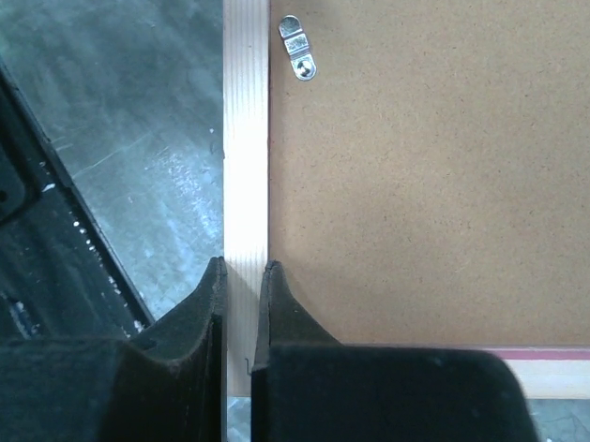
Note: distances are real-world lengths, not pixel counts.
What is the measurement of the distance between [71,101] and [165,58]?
0.190 ft

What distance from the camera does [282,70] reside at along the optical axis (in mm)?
161

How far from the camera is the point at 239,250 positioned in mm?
136

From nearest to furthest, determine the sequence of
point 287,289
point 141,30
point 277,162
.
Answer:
point 287,289, point 277,162, point 141,30

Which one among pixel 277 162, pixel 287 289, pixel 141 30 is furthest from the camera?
pixel 141 30

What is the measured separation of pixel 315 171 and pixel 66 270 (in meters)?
0.15

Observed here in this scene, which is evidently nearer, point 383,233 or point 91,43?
point 383,233

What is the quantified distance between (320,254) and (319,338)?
3.16 inches

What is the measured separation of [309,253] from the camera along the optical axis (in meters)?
0.16

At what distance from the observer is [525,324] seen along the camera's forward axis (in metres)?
0.16

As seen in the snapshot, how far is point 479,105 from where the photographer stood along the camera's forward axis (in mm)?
164

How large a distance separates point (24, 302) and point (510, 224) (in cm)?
25.0

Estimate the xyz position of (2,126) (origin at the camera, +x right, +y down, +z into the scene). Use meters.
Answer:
(-0.161, -0.052, 0.210)

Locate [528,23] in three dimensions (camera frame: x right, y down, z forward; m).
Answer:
(0.092, -0.078, 0.165)

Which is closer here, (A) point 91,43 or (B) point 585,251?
(B) point 585,251

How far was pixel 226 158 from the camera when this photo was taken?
13.7cm

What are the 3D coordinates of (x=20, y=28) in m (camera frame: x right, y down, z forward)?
(-0.150, -0.105, 0.208)

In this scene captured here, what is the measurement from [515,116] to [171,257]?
17.2cm

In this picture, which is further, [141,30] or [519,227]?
[141,30]

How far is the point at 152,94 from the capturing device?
20.6 cm

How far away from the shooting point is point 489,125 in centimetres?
16.4

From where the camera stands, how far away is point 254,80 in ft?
0.45

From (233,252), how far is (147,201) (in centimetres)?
9.8
